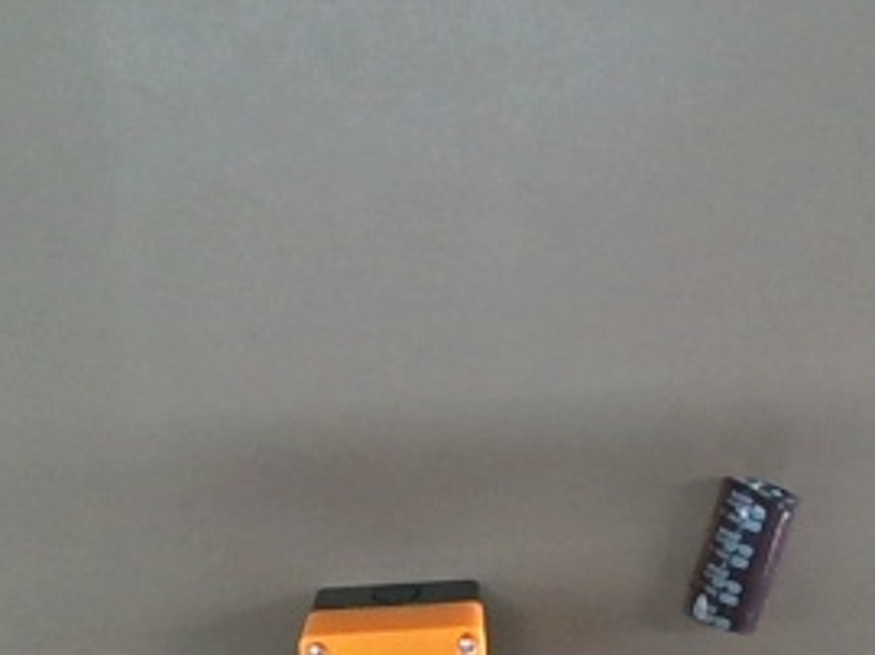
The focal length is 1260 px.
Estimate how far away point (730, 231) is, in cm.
51.7
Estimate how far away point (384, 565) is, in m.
0.54
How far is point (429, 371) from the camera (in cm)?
52.3
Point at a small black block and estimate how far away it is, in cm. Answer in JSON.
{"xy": [740, 552], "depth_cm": 52.0}
